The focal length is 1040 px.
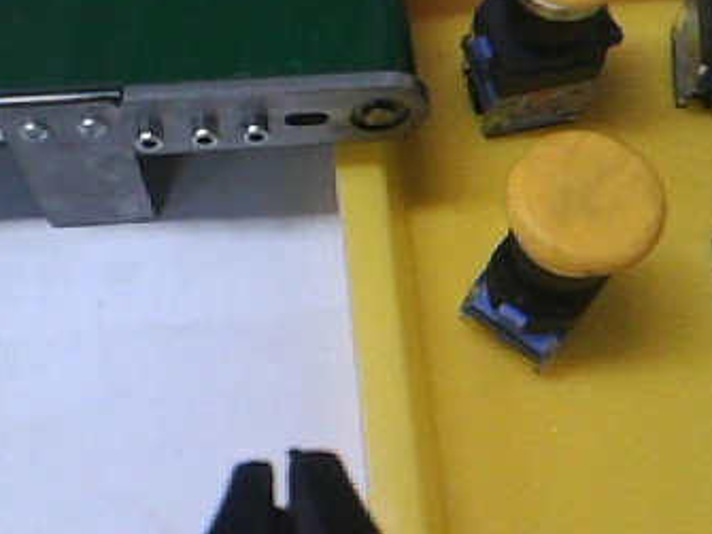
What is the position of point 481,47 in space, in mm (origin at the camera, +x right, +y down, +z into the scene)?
(38, -67, 324)

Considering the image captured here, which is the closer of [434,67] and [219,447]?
[219,447]

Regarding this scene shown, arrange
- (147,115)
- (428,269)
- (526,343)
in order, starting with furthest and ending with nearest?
(428,269)
(526,343)
(147,115)

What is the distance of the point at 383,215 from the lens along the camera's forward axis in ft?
0.987

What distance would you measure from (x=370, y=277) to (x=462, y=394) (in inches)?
1.87

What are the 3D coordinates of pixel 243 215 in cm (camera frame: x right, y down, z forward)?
(-3.6, -1.6, 33.4)

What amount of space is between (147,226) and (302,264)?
0.170ft

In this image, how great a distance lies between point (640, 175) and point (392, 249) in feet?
0.241

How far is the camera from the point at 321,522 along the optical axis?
3.78 inches

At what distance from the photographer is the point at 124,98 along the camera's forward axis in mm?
268

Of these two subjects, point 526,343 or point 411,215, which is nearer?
point 526,343

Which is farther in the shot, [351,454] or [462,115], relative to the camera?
[462,115]

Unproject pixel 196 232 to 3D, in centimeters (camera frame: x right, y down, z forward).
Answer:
(-5.1, -1.1, 33.1)

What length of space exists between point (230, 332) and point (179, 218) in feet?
0.141

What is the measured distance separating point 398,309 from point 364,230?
0.025m

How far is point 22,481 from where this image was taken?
296mm

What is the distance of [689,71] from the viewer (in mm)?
344

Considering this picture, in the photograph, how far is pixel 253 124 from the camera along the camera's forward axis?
27.9cm

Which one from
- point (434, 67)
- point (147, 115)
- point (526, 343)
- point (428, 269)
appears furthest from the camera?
point (434, 67)

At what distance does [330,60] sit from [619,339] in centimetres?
12.2

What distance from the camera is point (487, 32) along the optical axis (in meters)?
0.319

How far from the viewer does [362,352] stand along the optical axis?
0.284 m

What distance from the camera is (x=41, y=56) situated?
272 millimetres
